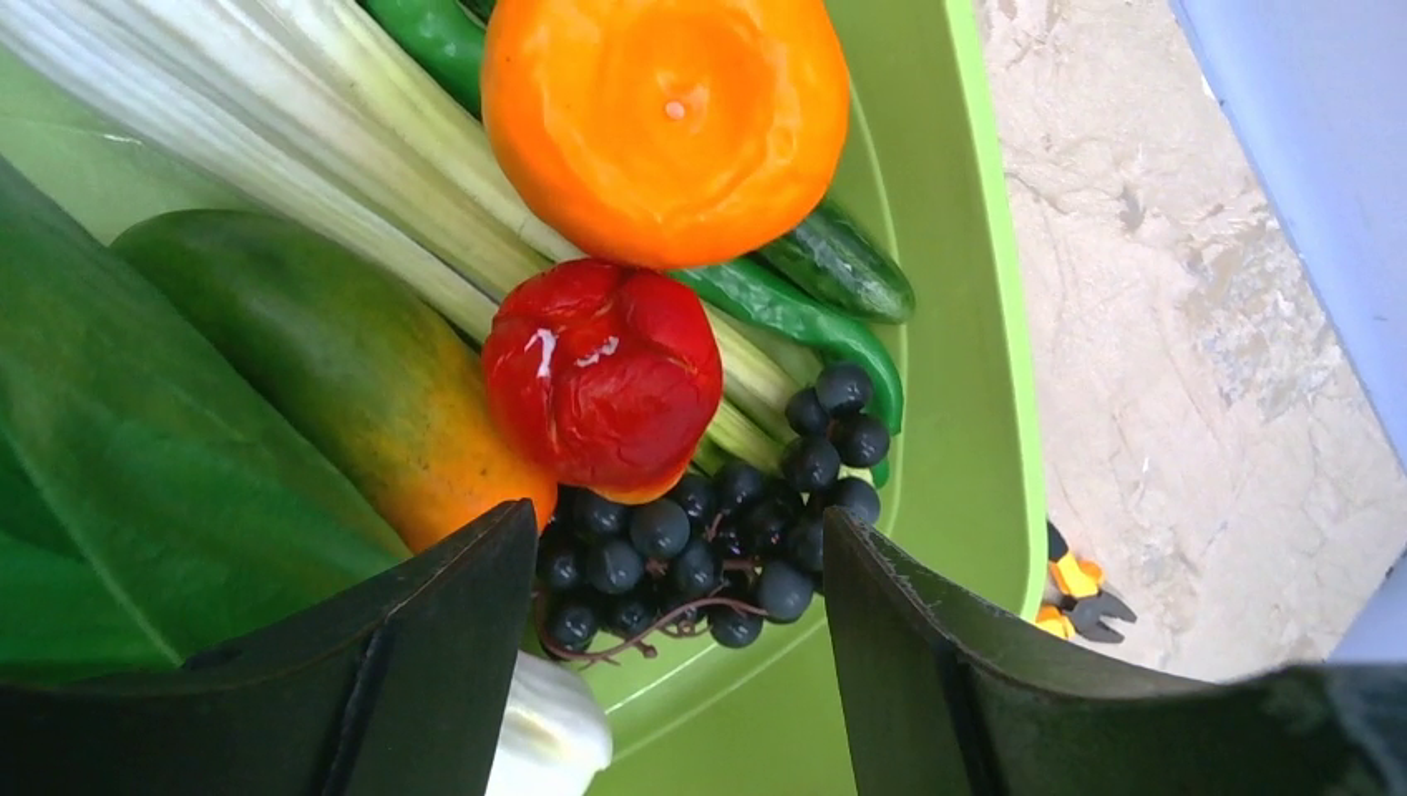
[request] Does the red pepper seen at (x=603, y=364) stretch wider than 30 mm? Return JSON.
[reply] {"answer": true}
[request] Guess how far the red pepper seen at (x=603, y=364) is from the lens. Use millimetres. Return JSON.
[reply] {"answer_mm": 161}
